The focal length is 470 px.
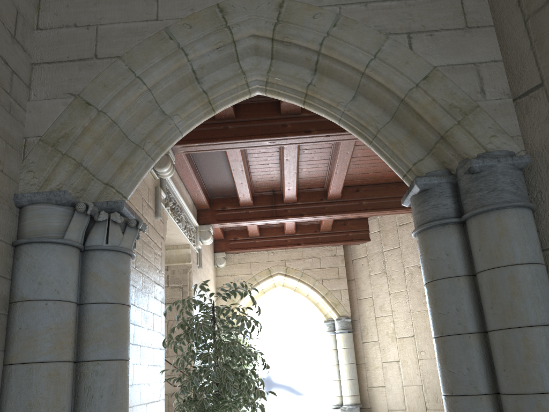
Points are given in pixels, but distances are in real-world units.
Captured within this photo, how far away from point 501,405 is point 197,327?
1.81m

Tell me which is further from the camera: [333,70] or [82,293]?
[333,70]

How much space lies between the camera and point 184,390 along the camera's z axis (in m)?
3.01

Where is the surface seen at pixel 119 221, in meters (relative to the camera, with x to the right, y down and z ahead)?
(-0.67, -0.03, 2.06)

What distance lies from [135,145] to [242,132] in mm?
2056

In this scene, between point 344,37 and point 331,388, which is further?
point 331,388

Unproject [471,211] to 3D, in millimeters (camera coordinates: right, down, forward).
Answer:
(813, -70, 1960)

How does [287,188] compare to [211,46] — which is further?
[287,188]

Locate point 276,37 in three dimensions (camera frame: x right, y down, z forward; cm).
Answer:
(1, -89, 222)

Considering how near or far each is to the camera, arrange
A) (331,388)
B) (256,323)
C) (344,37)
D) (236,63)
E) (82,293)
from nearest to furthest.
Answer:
(82,293)
(344,37)
(236,63)
(256,323)
(331,388)

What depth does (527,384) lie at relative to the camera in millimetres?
1698

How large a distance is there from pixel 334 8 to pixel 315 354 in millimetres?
7786

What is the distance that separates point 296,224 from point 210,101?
5.60 m

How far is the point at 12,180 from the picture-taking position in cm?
195

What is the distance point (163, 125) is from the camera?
2236mm

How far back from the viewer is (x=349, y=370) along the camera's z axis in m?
7.25

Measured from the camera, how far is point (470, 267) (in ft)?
6.49

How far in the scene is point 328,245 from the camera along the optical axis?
7.80 m

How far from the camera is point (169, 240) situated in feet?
18.1

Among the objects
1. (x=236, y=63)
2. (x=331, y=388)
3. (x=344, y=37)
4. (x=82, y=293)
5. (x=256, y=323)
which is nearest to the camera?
(x=82, y=293)

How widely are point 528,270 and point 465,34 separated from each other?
43.3 inches

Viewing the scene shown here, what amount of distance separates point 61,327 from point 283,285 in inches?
241

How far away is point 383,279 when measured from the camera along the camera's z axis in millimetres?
7450
